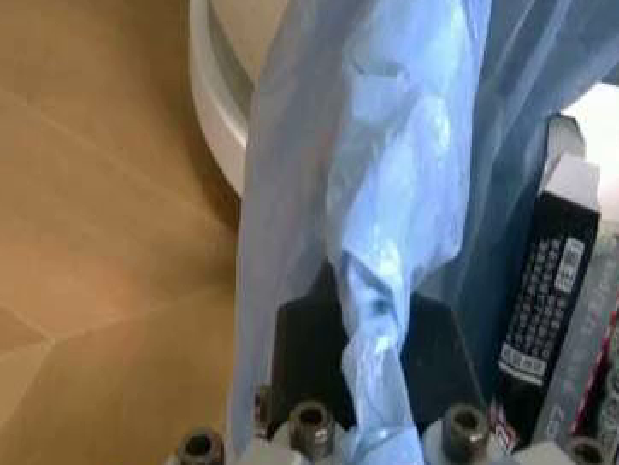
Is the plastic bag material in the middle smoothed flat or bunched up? Bunched up and twisted
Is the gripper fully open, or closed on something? Closed on the plastic bag
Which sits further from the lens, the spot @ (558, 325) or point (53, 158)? point (53, 158)
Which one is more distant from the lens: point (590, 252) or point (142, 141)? point (142, 141)
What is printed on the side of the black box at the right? Rows of white text
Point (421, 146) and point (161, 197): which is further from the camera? point (161, 197)
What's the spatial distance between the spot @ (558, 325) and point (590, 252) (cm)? 2.2 centimetres
